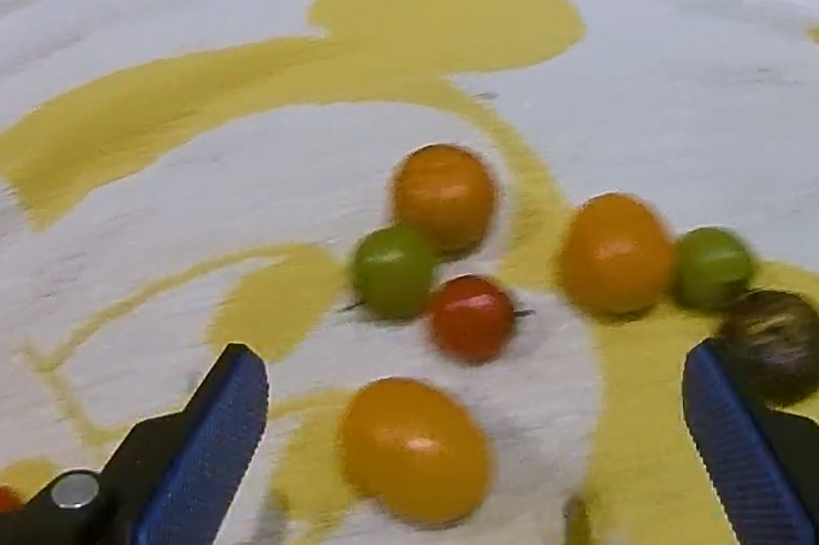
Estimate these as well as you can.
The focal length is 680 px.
Looking through the camera, the dark brown fruit @ (773,342) is about 19.2 cm away.
distance from the dark brown fruit @ (773,342) to the yellow-and-white cloth @ (103,173) is roughly 26.9 cm
The small red tomato @ (472,317) has a width of 2.7 cm.
